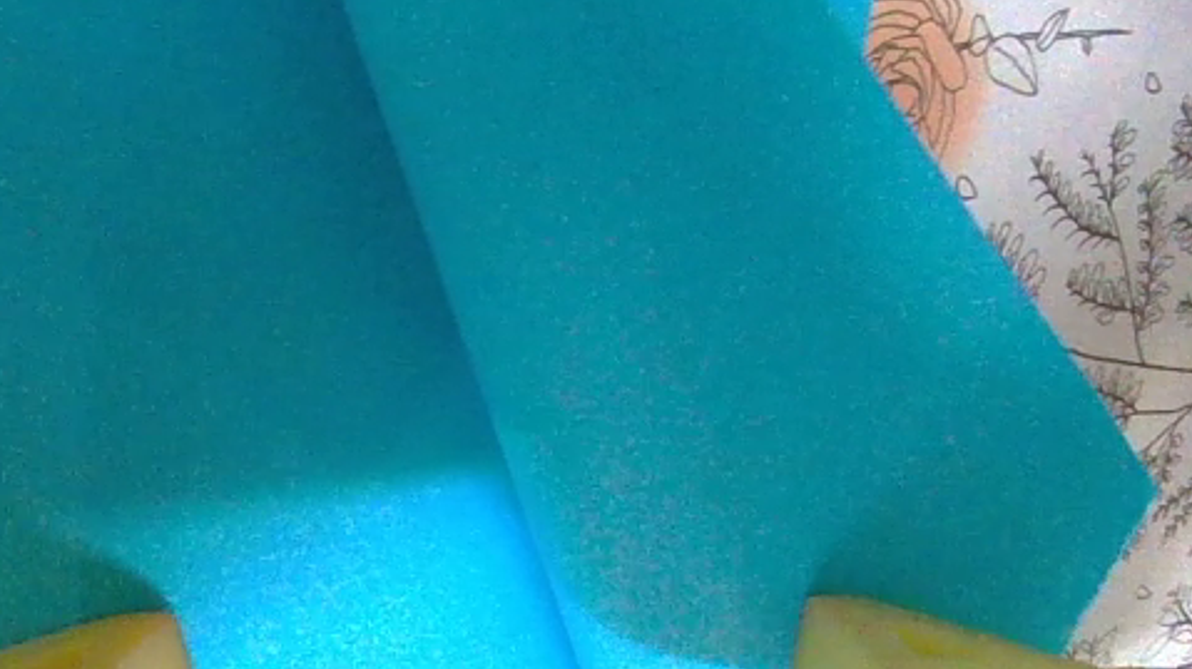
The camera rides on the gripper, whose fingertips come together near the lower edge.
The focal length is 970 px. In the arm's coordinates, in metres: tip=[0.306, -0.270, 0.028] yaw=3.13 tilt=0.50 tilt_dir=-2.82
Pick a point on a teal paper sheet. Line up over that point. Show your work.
Teal paper sheet: pixel (419, 259)
Spot straight below the gripper: (454, 613)
Gap right in the picture ~ -0.001 m
Gap up in the picture ~ 0.037 m
Picture right, in the arm's axes = (cos(yaw), sin(yaw)) = (cos(3.13), sin(3.13)) = (-1.000, 0.012)
Picture up, in the arm's axes = (-sin(yaw), cos(yaw)) = (-0.012, -1.000)
Move = gap right * picture right + gap up * picture up = -0.001 * (-1.000, 0.012) + 0.037 * (-0.012, -1.000) = (0.001, -0.037) m
Target = tip + move = (0.306, -0.270) + (0.001, -0.037) = (0.307, -0.307) m
Distance to move = sqrt(0.001**2 + (-0.037)**2) = 0.037 m
Lined up before moving (within 0.02 m)? 0.037 >= 0.02, so no
